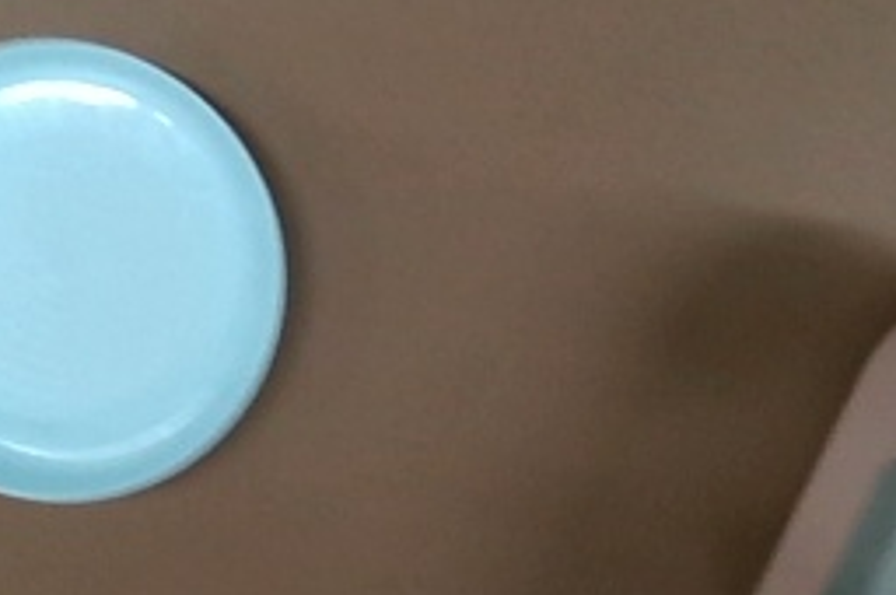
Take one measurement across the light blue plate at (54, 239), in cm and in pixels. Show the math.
True size ≈ 18.7 cm
Edge pixels: (56, 40), (56, 498)
Size in the image = 498 - 40 = 458 px
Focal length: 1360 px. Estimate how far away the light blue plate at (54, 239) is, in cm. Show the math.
Distance from the camera = focal length * true size / size in the image = 1360 * 18.7 / 458 = 55.5 cm
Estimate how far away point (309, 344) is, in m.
0.561
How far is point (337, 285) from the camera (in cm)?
55.8
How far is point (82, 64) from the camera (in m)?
0.541
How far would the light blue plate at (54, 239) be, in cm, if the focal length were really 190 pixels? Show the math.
Distance from the camera = focal length * true size / size in the image = 190 * 18.7 / 458 = 7.8 cm
